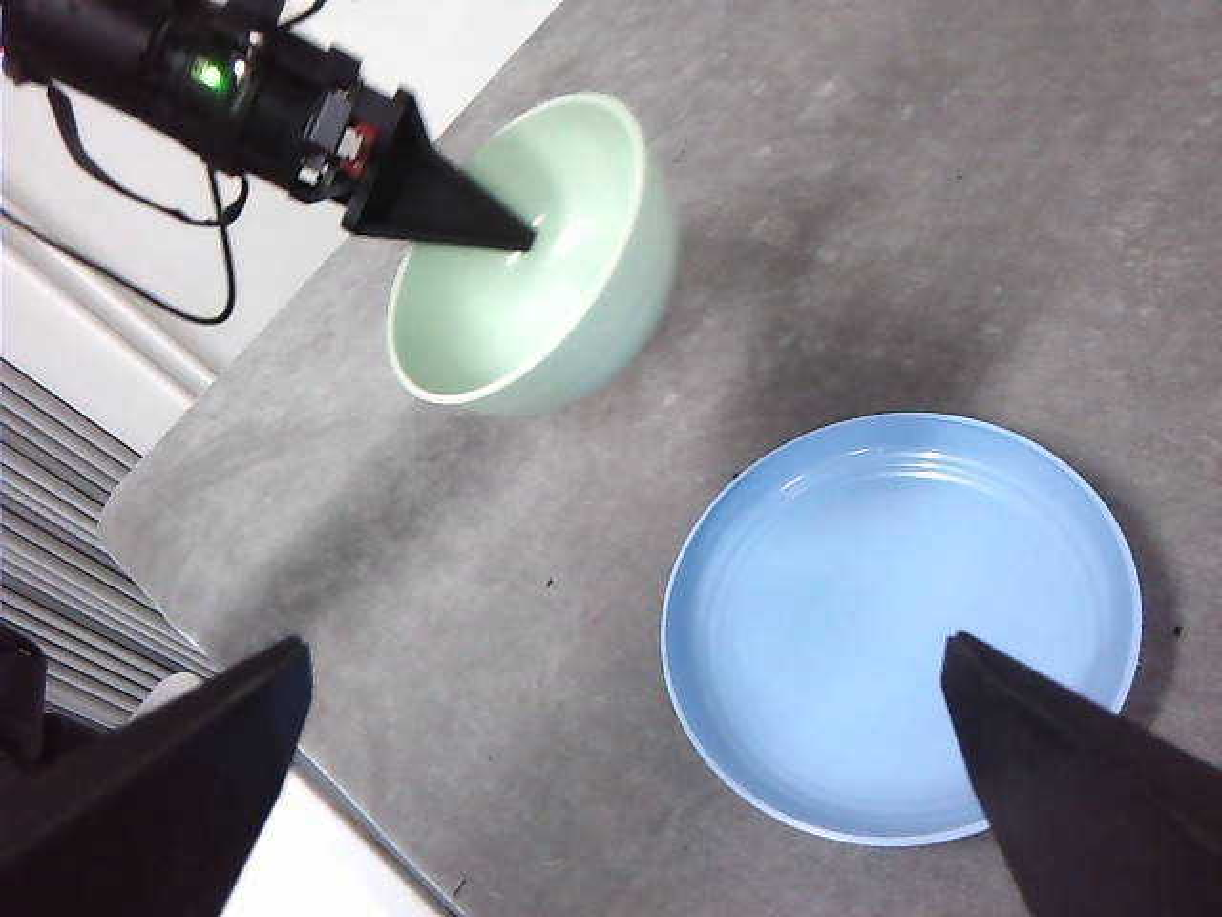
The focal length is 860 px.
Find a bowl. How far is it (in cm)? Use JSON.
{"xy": [545, 270], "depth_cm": 41.9}
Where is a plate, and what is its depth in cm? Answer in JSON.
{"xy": [898, 623], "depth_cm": 38.0}
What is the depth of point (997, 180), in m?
0.513
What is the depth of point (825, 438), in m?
0.433
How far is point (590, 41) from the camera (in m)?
0.865
